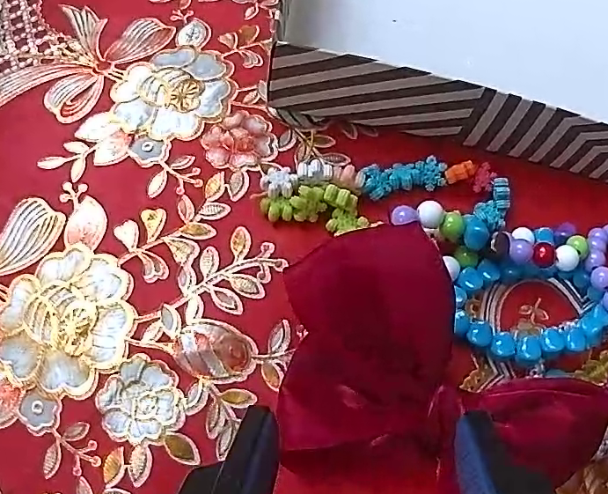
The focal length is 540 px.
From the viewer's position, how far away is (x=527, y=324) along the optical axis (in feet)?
0.620

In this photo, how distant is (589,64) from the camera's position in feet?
0.861

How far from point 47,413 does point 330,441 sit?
9.2 centimetres

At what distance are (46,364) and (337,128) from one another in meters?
0.142

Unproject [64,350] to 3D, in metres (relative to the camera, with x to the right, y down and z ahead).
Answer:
(-0.081, 0.033, 0.168)

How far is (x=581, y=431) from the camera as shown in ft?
0.445

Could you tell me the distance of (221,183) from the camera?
201 millimetres

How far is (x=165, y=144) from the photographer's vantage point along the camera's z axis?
0.677 feet

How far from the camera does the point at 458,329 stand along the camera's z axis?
177 millimetres

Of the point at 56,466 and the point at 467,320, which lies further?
the point at 467,320

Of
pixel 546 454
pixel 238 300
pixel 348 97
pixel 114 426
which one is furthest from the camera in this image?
pixel 348 97

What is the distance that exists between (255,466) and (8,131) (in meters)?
0.183

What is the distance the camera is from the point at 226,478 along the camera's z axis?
9.1 cm

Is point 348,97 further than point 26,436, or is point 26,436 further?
point 348,97

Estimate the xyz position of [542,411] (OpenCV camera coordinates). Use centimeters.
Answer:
(6.8, 4.6, 13.9)

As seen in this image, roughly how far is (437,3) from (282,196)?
0.153 metres

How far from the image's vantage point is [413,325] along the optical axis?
5.77 inches

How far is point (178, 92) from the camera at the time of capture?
21.9cm

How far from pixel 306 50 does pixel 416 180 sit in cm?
6.4

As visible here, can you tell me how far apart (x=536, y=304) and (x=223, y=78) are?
0.158 m

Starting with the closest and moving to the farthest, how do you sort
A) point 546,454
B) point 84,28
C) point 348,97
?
1. point 546,454
2. point 348,97
3. point 84,28

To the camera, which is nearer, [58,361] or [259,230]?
[58,361]

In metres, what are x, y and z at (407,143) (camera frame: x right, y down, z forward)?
(0.042, -0.043, 0.219)
